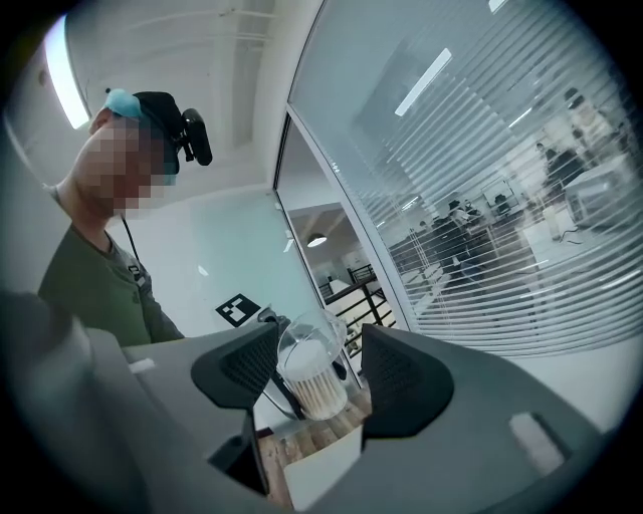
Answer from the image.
Could you tell me how far apart the spot at (287, 148) and the spot at (450, 222) really are? Answer in a sentence.

The real-world distance between the spot at (287, 148) and the spot at (450, 222) is approximately 128.3 centimeters.

Need to know if the spot at (448, 173) is further from the camera than the spot at (190, 250). True or false?

false

Tell me if the spot at (324, 184) is beyond 300 centimeters from the camera. True or false?

false

How far into the scene is the spot at (343, 216), counting from the camera? Answer in a sentence.

The spot at (343, 216) sits 497.6 centimeters from the camera.

Compare the depth of the spot at (234, 147) and the spot at (450, 222); which is closer to the camera? Answer in a sentence.

Comparing the spot at (234, 147) with the spot at (450, 222), the nearer to the camera is the spot at (450, 222).

